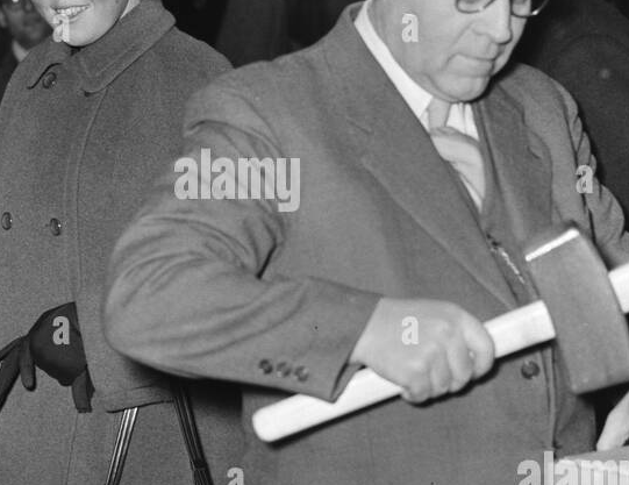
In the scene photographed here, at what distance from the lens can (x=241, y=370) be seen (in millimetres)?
1712

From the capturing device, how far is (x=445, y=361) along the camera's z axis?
1.65 m

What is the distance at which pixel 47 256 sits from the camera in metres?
2.71

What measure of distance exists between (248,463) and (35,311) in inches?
31.4

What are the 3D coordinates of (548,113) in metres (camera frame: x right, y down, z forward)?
(0.28, -0.15, 2.07)

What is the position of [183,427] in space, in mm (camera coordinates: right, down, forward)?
(-196, 276, 2593)

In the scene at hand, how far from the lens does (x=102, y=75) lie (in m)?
2.72

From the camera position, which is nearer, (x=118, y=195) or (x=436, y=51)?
(x=436, y=51)

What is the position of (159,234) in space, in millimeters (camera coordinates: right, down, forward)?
(-154, -8, 1728)

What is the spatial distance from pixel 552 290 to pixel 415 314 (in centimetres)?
14

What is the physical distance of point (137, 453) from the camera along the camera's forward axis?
8.87 feet

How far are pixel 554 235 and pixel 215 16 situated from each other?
3.78 meters

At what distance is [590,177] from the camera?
2.10 metres

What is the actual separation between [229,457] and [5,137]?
2.06ft

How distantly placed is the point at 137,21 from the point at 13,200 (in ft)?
1.13

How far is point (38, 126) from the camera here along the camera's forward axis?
2754mm

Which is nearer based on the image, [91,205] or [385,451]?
[385,451]

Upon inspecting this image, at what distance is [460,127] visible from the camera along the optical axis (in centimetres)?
200

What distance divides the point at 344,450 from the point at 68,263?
35.8 inches

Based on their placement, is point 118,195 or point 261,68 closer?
point 261,68

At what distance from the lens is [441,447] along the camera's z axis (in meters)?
1.92
